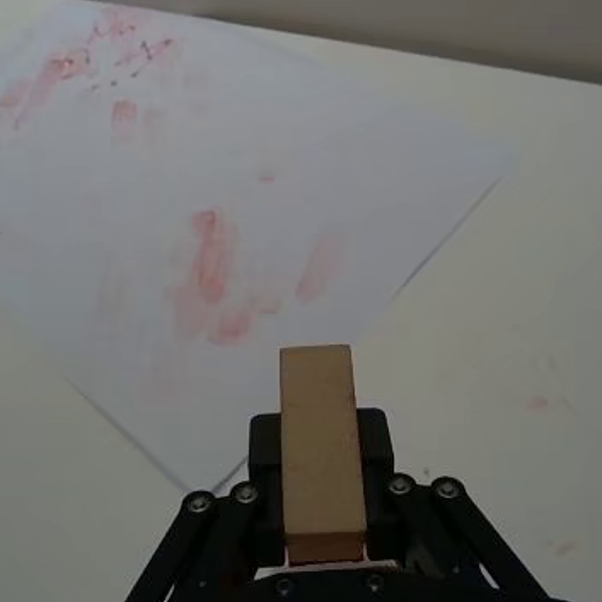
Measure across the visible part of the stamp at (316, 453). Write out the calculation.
Real size ~ 1.8 cm
Endpoints: (281, 456), (360, 451)
Size in the image = sqrt((360 - 281)**2 + (456 - 451)**2) = 79 px
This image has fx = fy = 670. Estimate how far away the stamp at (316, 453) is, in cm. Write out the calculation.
Distance = focal length * real size / size in the image = 670 * 1.8 / 79 = 15.3 cm
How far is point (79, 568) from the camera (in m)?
0.221
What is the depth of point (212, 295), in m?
0.278
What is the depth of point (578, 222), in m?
0.282
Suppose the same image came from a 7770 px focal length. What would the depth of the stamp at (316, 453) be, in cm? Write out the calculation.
Distance = focal length * real size / size in the image = 7770 * 1.8 / 79 = 177.0 cm
